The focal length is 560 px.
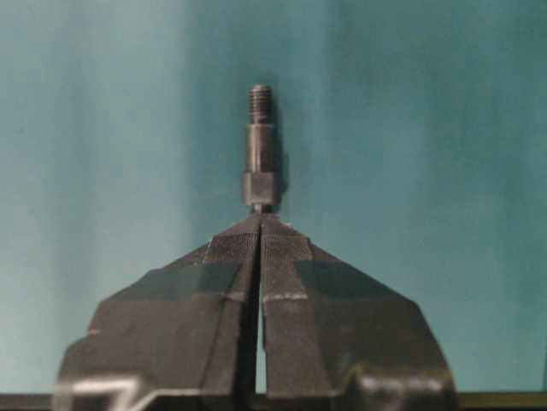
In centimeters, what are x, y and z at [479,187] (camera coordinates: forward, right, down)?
(27.9, 10.5, -1.3)

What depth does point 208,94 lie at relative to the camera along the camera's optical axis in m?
0.27

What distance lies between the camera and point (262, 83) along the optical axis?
0.27m

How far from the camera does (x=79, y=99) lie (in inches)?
10.43

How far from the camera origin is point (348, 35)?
10.35 inches

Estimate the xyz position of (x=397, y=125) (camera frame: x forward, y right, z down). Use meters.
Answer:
(0.272, 0.062, -0.043)

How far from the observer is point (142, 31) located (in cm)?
26.0

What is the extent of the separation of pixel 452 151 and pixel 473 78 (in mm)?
36

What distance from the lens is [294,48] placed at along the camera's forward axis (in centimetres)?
26.3

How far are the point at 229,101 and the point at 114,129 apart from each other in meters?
0.06

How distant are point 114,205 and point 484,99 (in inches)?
7.42

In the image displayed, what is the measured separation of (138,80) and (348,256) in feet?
0.44

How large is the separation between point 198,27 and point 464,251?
6.77 inches

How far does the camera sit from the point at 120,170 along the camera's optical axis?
10.69 inches

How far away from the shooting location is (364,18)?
10.30 inches

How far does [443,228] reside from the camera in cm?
28.2

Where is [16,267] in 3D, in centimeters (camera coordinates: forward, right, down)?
(27.9, -12.8, 2.7)

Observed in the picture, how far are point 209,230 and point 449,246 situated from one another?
122mm
